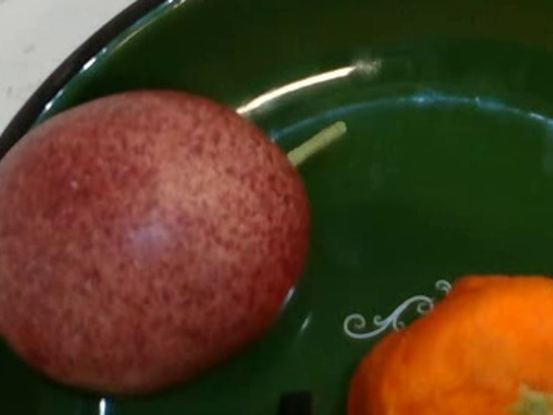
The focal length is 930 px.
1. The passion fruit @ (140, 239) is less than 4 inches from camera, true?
no
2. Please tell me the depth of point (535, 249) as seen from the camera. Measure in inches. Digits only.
8.9
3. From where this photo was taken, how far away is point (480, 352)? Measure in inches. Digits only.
6.8
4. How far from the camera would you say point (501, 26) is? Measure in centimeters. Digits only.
23.2
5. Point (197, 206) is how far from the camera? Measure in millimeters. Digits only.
175
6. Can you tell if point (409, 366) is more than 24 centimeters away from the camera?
no
